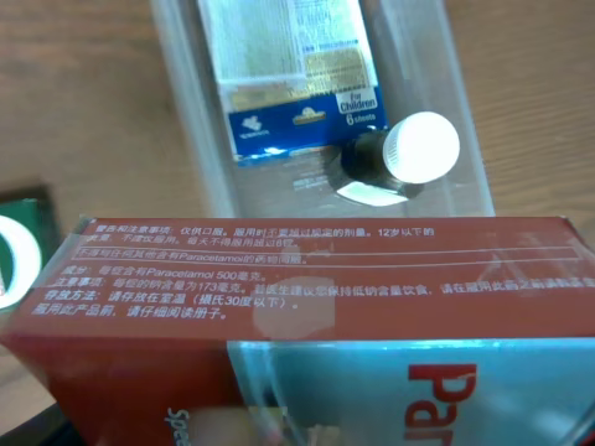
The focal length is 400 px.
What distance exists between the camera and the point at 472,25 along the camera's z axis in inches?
11.50

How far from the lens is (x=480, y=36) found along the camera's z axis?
29.3 centimetres

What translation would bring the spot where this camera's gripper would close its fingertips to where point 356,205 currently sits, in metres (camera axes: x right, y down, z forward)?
(0.037, -0.047, 0.190)

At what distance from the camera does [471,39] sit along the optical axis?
0.292m

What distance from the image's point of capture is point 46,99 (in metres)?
0.268

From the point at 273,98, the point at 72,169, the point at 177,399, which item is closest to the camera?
the point at 177,399

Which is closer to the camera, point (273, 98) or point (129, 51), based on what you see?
point (273, 98)

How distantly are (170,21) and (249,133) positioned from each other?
0.103 metres

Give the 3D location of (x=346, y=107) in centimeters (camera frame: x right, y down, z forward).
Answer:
(3.1, -7.2, 24.9)

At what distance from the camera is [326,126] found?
24.8 cm

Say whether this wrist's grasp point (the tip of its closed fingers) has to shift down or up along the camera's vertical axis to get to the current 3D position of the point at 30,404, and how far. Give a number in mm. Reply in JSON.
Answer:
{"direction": "down", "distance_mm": 83}

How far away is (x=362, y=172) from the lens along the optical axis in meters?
0.221

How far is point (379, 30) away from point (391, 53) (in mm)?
19

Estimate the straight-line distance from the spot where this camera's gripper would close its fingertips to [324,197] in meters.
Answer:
0.194

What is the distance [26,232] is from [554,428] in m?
0.270

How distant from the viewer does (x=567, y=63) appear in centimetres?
29.9

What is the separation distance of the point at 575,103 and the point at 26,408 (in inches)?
17.55

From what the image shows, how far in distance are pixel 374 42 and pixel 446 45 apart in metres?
0.055

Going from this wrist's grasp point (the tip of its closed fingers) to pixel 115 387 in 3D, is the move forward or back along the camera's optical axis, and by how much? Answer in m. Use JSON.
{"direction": "back", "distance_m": 0.039}

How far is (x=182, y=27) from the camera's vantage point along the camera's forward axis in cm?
27.5

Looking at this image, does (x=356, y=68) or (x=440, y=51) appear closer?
(x=356, y=68)

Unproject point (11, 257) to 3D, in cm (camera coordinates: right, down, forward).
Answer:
(-16.5, 2.0, 24.0)

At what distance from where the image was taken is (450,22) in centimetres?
29.1

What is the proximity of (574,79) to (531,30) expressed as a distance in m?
0.052

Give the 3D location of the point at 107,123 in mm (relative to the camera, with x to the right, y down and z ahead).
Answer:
(-125, -66, 271)

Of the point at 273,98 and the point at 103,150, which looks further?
the point at 103,150

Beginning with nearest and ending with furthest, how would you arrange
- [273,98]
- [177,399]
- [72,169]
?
1. [177,399]
2. [273,98]
3. [72,169]
